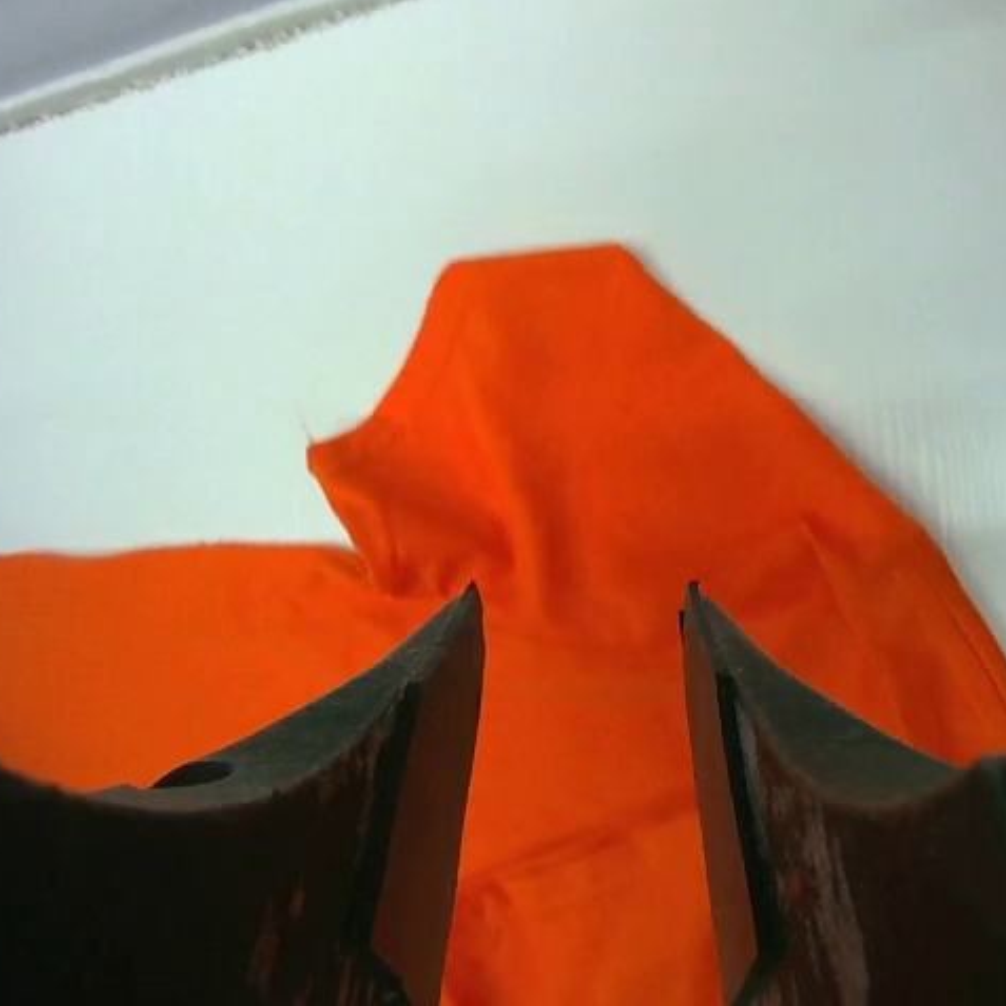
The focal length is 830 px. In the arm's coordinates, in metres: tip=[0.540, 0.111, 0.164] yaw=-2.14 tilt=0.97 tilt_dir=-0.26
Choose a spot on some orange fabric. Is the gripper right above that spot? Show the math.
Orange fabric: at (574, 452)
Where the gripper would land: (765, 576)
Gap right in the picture ≈ -0.067 m
Gap up in the picture ≈ 0.044 m
Picture right, in the arm's axes = (cos(yaw), sin(yaw)) = (cos(-2.14), sin(-2.14)) = (-0.539, -0.842)
Picture up, in the arm's axes = (-sin(yaw), cos(yaw)) = (0.842, -0.539)
Move = gap right * picture right + gap up * picture up = -0.067 * (-0.539, -0.842) + 0.044 * (0.842, -0.539) = (0.073, 0.033) m
Goal = tip + move = (0.540, 0.111) + (0.073, 0.033) = (0.613, 0.144) m
Length of the move = sqrt(0.073^2 + 0.033^2) = 0.080 m
Lined up (within 0.02 m)? 0.080 >= 0.02, so no
